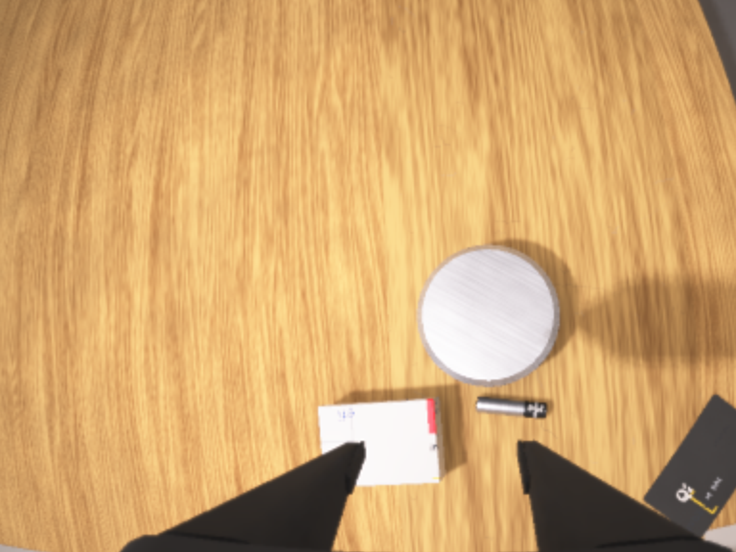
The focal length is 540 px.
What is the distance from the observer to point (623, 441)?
0.30 m

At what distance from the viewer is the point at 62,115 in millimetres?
484

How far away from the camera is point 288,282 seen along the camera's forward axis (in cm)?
38.0

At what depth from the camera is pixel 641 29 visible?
0.35 meters

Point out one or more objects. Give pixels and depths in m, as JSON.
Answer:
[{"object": "can", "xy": [487, 315], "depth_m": 0.304}, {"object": "card", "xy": [706, 466], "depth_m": 0.282}, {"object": "battery", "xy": [510, 407], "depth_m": 0.314}, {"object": "box", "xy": [390, 439], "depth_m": 0.312}]

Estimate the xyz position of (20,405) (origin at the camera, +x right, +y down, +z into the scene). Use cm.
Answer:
(-33.9, 11.2, 43.4)

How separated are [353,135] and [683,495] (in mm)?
341

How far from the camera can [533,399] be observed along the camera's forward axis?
32.1 cm

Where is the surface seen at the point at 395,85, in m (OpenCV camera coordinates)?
(0.017, -0.143, 0.387)

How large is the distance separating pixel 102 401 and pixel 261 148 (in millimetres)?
242

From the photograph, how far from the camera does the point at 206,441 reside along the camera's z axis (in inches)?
14.76

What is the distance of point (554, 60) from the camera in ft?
1.18

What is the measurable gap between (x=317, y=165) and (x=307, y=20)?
141mm

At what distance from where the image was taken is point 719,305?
0.30 meters
